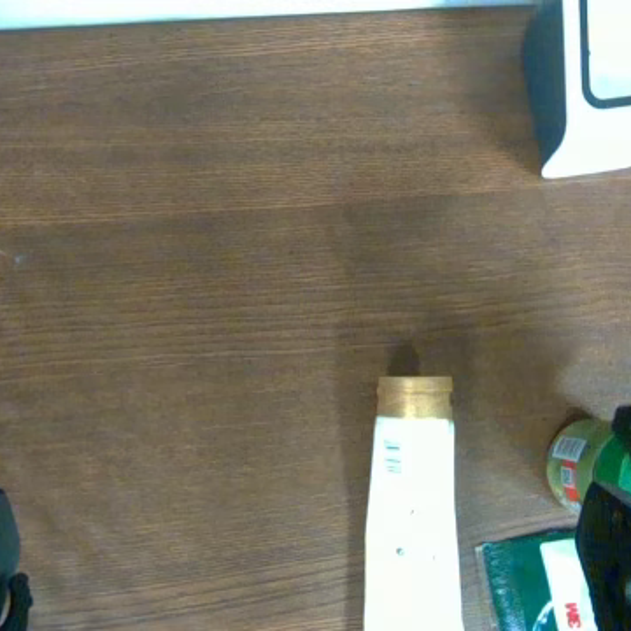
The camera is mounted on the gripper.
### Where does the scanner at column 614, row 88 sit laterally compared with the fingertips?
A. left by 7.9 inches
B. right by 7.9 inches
B. right by 7.9 inches

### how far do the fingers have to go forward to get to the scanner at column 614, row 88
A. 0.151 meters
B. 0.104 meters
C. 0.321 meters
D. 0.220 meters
C. 0.321 meters

